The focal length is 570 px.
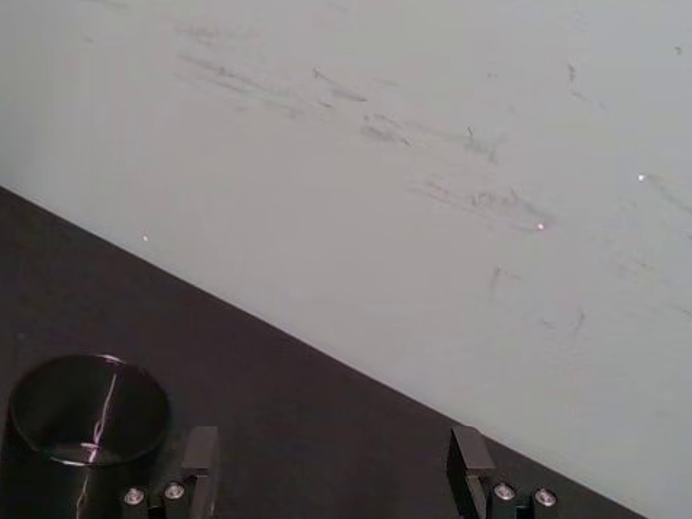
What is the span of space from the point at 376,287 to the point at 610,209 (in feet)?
0.516

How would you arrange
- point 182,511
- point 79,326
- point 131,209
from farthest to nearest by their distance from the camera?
point 131,209
point 79,326
point 182,511

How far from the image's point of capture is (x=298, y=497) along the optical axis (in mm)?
303

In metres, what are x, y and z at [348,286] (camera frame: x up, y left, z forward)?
(-0.020, -0.002, 0.414)

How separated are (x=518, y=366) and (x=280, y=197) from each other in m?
0.204

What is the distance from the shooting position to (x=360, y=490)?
325 millimetres

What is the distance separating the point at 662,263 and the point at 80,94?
16.48 inches

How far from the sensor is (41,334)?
1.094ft

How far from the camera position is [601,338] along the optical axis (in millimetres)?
381

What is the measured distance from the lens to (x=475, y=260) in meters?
0.386

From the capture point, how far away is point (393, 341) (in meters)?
0.418

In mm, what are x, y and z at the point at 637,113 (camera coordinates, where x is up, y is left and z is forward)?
(84, -167, 337)

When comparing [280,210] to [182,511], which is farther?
[280,210]

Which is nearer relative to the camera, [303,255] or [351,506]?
[351,506]

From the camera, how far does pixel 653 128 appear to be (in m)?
0.338

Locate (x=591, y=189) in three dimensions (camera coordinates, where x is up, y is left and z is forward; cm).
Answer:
(4.3, -14.9, 35.6)

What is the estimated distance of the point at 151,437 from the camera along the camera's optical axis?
0.842 ft

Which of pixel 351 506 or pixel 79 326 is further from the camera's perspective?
pixel 79 326

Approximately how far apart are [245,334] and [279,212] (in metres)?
0.092

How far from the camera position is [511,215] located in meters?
0.371

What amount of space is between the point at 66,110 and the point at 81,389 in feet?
0.849

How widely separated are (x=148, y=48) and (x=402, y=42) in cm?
17.9

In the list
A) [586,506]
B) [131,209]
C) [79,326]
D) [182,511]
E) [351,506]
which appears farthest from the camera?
[131,209]
